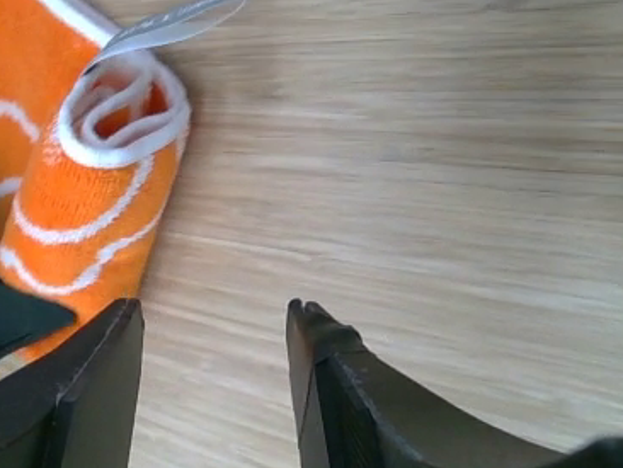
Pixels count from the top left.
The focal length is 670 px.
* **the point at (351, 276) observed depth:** 0.221 m
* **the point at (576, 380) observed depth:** 0.196 m
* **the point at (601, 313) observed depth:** 0.185 m
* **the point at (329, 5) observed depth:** 0.190 m
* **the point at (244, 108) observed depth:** 0.217 m
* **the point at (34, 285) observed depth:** 0.237 m
